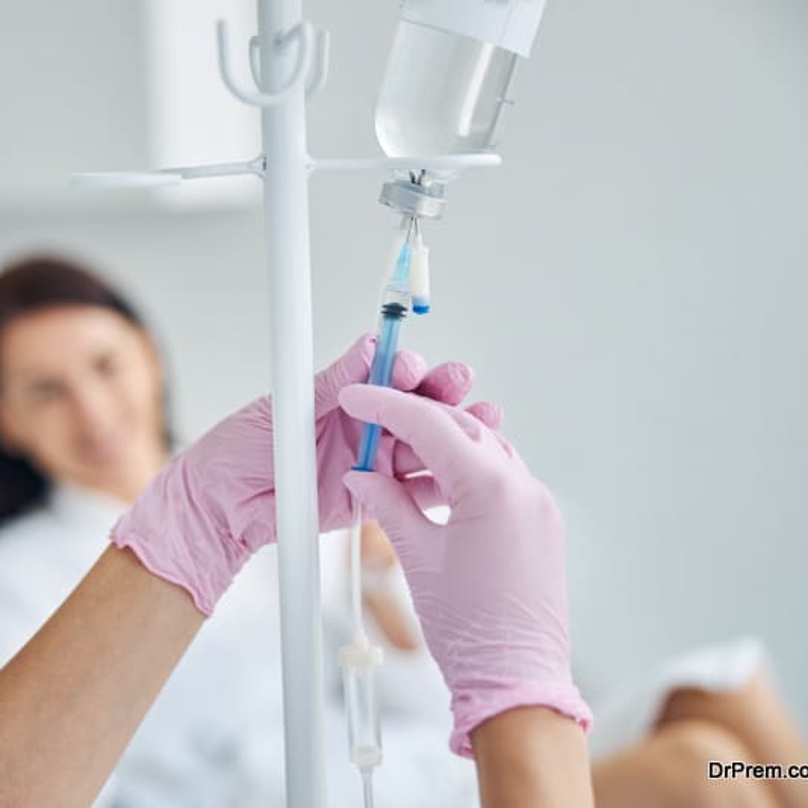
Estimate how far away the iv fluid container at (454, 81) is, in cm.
80.4
